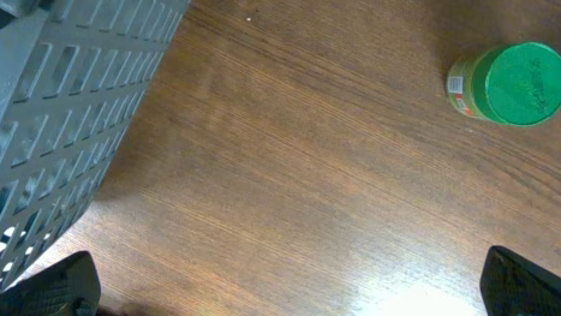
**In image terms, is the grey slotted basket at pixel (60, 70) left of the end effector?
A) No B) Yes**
B

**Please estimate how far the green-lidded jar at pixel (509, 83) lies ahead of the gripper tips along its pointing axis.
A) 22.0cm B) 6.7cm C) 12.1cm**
A

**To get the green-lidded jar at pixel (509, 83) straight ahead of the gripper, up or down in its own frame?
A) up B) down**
B

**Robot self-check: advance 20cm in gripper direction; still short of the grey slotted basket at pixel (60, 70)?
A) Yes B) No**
B

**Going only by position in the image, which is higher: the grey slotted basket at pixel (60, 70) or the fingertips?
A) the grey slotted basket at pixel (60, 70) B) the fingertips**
A

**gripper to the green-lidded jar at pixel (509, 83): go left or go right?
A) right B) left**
A

